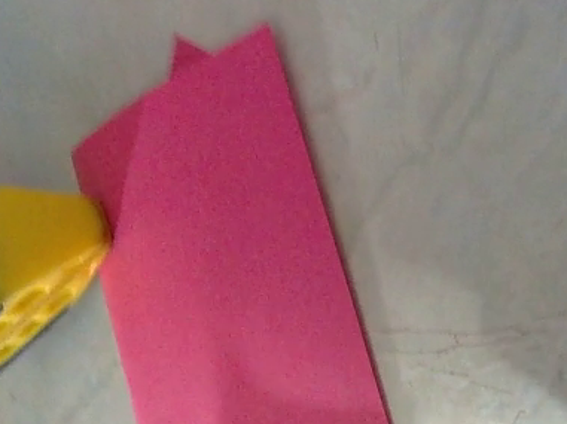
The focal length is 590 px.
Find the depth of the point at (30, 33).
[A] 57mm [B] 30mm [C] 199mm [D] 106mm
[C] 199mm
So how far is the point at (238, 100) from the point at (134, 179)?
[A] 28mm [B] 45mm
[B] 45mm
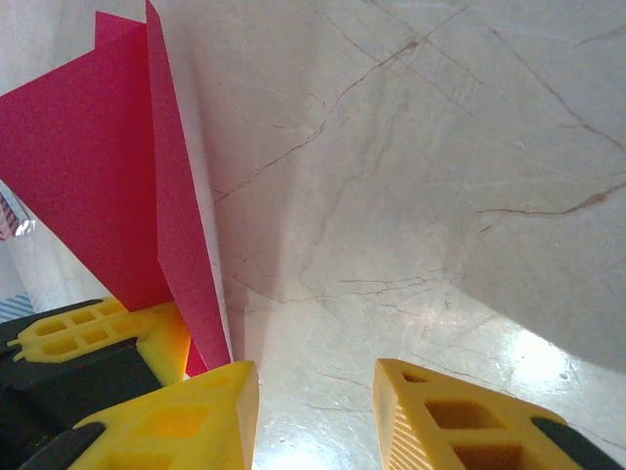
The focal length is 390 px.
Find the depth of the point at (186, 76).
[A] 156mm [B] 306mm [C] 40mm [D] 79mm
[A] 156mm
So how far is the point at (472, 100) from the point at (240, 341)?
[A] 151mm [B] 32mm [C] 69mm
[A] 151mm
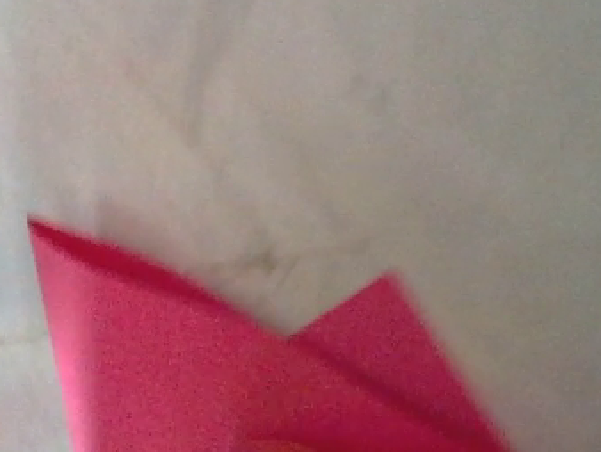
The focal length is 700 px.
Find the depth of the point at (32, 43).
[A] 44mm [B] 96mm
[B] 96mm
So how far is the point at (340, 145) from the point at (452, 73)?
13mm
